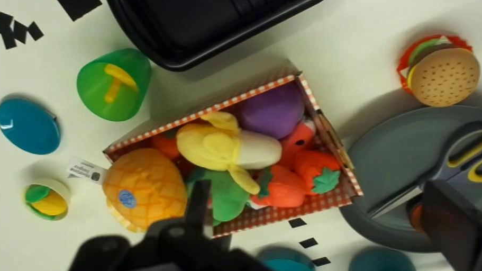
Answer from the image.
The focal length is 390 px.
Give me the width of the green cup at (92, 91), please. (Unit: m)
0.089 m

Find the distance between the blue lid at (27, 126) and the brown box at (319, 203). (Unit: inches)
17.7 in

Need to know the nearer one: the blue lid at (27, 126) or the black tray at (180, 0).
the black tray

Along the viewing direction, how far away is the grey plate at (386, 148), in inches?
20.5 in

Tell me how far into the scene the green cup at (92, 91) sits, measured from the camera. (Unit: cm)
46.1 cm

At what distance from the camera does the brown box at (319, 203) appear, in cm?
47.5 cm

